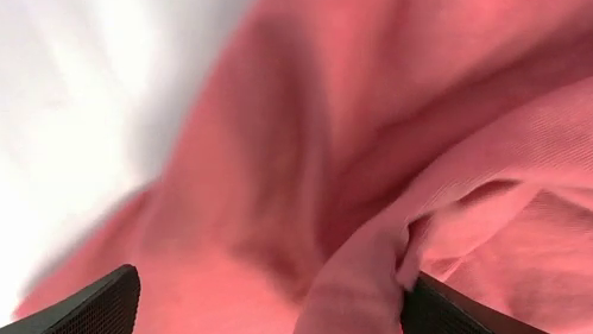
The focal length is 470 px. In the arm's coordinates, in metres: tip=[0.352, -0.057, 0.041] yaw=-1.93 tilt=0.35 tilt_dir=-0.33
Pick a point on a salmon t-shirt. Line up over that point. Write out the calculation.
Salmon t-shirt: at (430, 104)
Going straight down, the gripper lands at: (267, 243)
Gap right in the image ≈ 0.049 m
Gap up in the image ≈ 0.051 m
Image right, in the arm's axes = (cos(yaw), sin(yaw)) = (cos(-1.93), sin(-1.93)) = (-0.352, -0.936)
Image up, in the arm's axes = (-sin(yaw), cos(yaw)) = (0.936, -0.352)
Move = gap right × image right + gap up × image up = 0.049 × (-0.352, -0.936) + 0.051 × (0.936, -0.352) = (0.030, -0.064) m
New position = tip + move = (0.352, -0.057) + (0.030, -0.064) = (0.382, -0.121) m
Distance to move = √(0.030² + (-0.064)²) = 0.071 m
Already lined up (within 0.02 m)? 0.071 ≥ 0.02, so no
